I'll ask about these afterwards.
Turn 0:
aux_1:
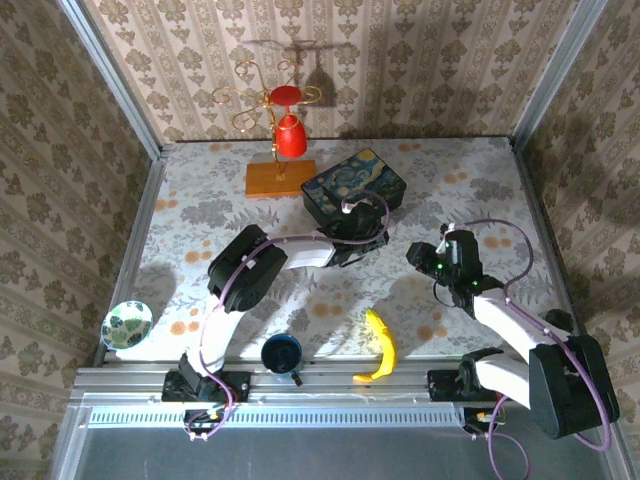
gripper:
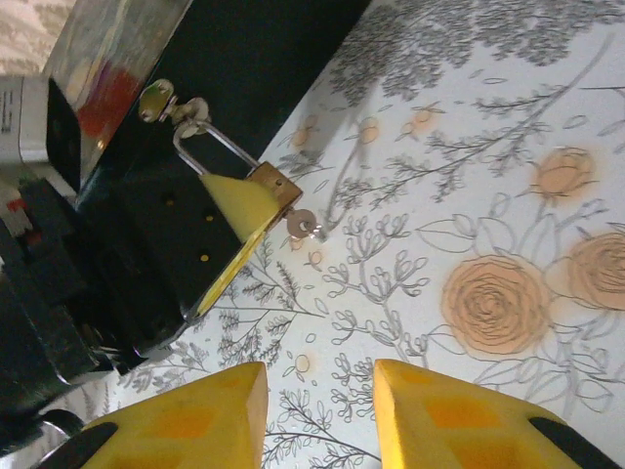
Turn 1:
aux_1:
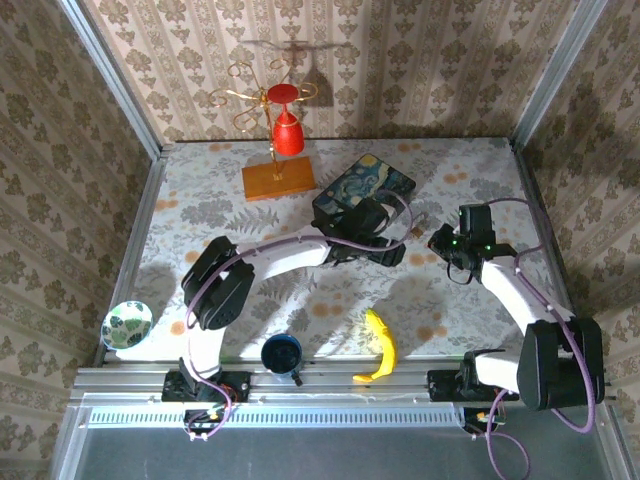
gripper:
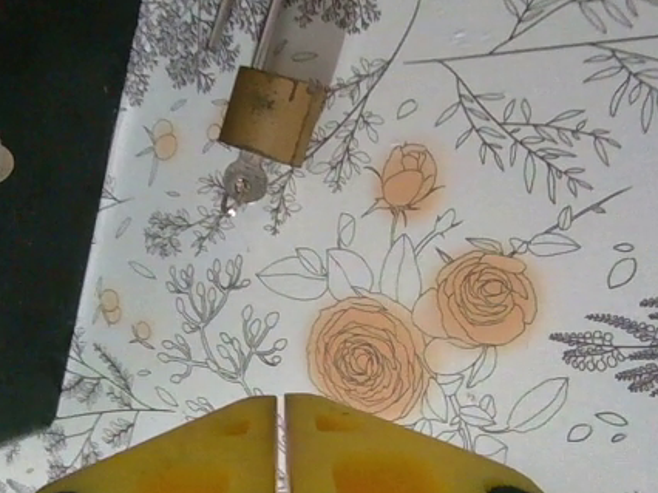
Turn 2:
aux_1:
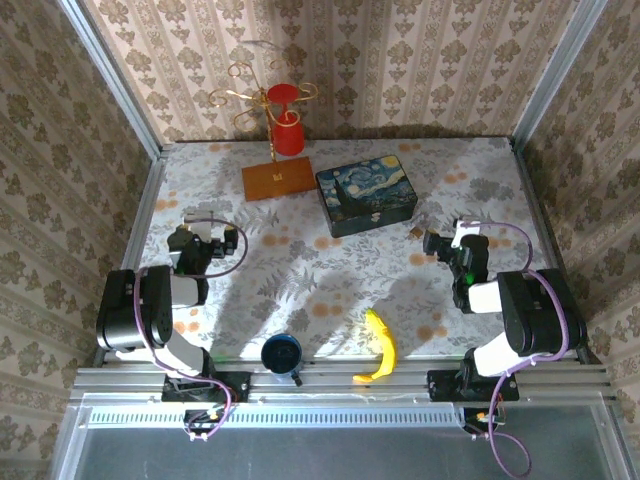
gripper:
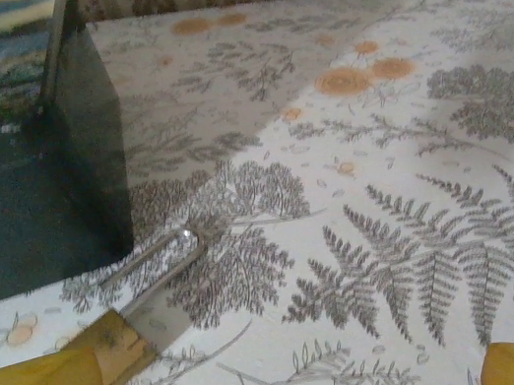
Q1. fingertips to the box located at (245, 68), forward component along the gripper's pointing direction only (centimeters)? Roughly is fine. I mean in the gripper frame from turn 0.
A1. The box located at (245, 68) is 15 cm ahead.

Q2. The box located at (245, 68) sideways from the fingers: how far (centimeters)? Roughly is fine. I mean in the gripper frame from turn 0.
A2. It's 4 cm left.

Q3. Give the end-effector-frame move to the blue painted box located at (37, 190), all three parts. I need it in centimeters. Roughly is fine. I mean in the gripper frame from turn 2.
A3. Travel 10 cm left, 2 cm up and 7 cm forward.

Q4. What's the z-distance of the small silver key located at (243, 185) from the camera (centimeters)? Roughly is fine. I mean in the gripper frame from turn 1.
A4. I'd estimate 21 cm.

